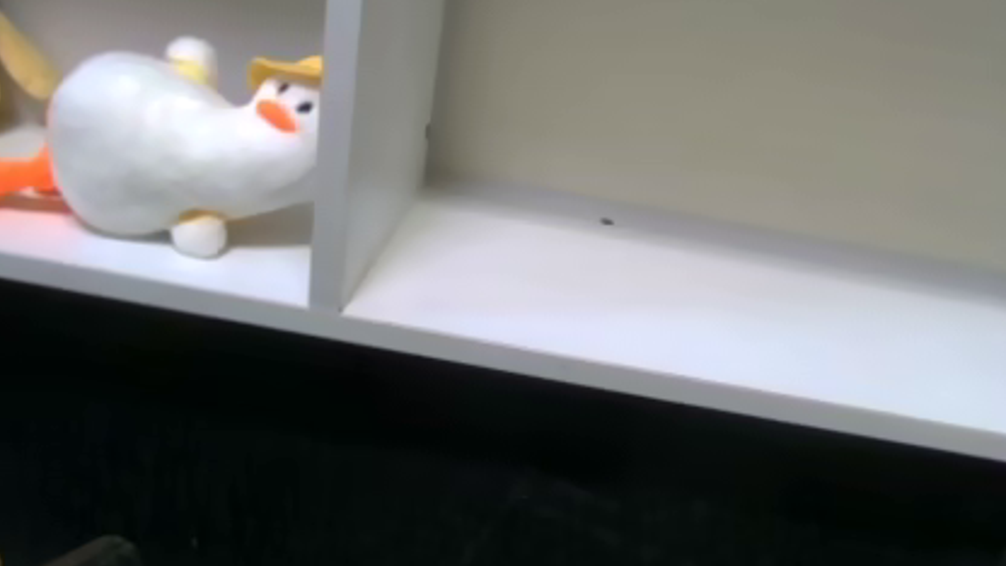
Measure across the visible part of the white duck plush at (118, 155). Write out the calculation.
Physical size ~ 7.5 cm
Endpoints: (108, 233), (133, 54)
Size in the image = sqrt((133 - 108)**2 + (233 - 54)**2) = 181 px
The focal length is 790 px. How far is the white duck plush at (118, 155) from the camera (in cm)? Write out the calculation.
Depth = focal length * physical size / size in the image = 790 * 7.5 / 181 = 32.7 cm
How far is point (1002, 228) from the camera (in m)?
0.49
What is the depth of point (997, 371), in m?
0.37
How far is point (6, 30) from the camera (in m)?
0.41
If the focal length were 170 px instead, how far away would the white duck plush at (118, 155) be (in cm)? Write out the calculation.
Depth = focal length * physical size / size in the image = 170 * 7.5 / 181 = 7.0 cm
